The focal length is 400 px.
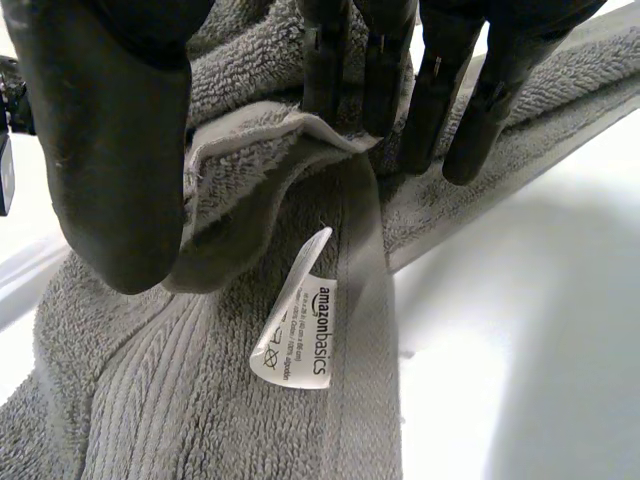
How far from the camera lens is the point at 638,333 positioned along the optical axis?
115mm

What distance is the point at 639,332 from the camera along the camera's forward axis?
0.115m
